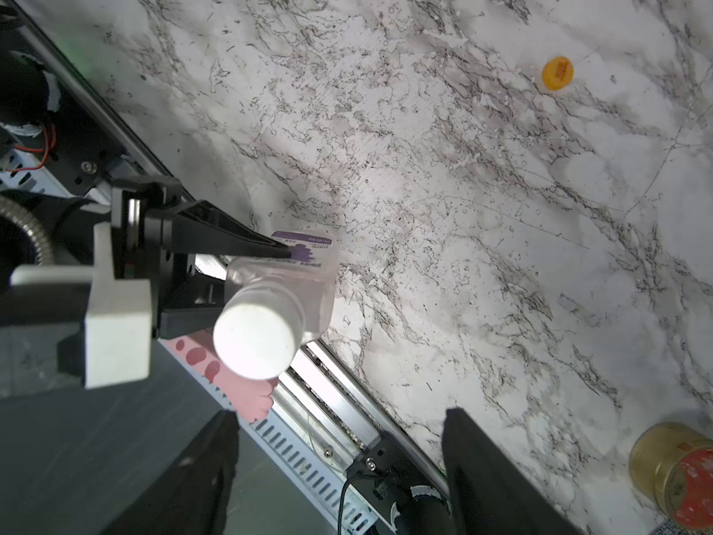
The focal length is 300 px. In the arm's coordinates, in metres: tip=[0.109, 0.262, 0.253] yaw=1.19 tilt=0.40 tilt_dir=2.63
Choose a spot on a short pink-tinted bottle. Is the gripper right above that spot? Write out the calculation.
Short pink-tinted bottle: pixel (298, 264)
Where the gripper would land: (334, 293)
Gap right in the image ≈ -0.027 m
Gap up in the image ≈ 0.041 m
Image right, in the arm's axes = (cos(yaw), sin(yaw)) = (cos(1.19), sin(1.19)) = (0.372, 0.928)
Image up, in the arm's axes = (-sin(yaw), cos(yaw)) = (-0.928, 0.372)
Move = gap right × image right + gap up × image up = -0.027 × (0.372, 0.928) + 0.041 × (-0.928, 0.372) = (-0.048, -0.010) m
New position = tip + move = (0.109, 0.262) + (-0.048, -0.010) = (0.061, 0.252) m
Distance to move = √((-0.048)² + (-0.010)²) = 0.049 m
Lined up (within 0.02 m)? 0.049 ≥ 0.02, so no
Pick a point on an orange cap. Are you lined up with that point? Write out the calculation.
Orange cap: pixel (558, 73)
Where the gripper would land: (334, 293)
Gap right in the image ≈ 0.238 m
Gap up in the image ≈ 0.224 m
Image right, in the arm's axes = (cos(yaw), sin(yaw)) = (cos(1.19), sin(1.19)) = (0.372, 0.928)
Image up, in the arm's axes = (-sin(yaw), cos(yaw)) = (-0.928, 0.372)
Move = gap right × image right + gap up × image up = 0.238 × (0.372, 0.928) + 0.224 × (-0.928, 0.372) = (-0.119, 0.304) m
New position = tip + move = (0.109, 0.262) + (-0.119, 0.304) = (-0.010, 0.566) m
Distance to move = √((-0.119)² + 0.304²) = 0.326 m
Lined up (within 0.02 m)? 0.326 ≥ 0.02, so no
